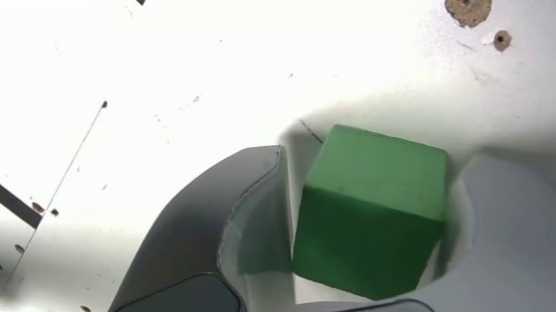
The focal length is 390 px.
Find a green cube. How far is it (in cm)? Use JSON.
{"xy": [370, 227], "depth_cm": 10.9}
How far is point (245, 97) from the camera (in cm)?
14.7
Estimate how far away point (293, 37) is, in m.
0.13
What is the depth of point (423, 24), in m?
0.11
